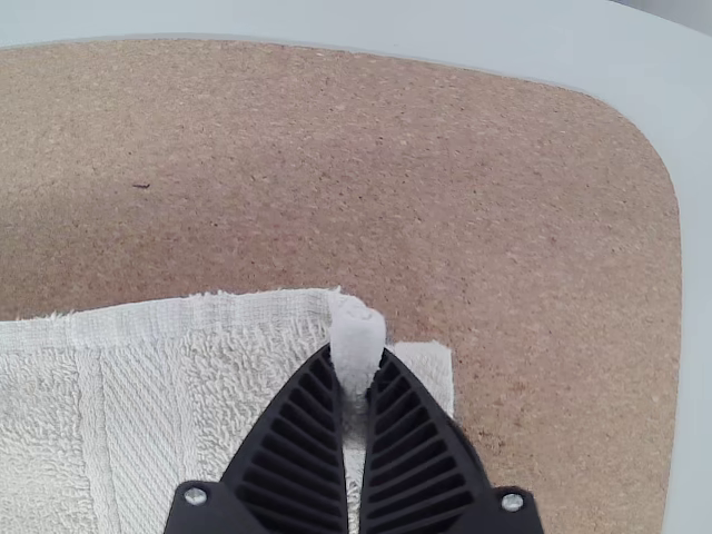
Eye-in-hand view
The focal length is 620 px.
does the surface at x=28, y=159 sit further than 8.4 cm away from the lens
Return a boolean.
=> True
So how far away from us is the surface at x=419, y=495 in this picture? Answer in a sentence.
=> The camera depth at the surface at x=419, y=495 is 10.3 cm.
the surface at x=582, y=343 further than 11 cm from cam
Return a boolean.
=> True
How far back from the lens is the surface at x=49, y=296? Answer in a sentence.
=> The camera is separated from the surface at x=49, y=296 by 17.5 cm.
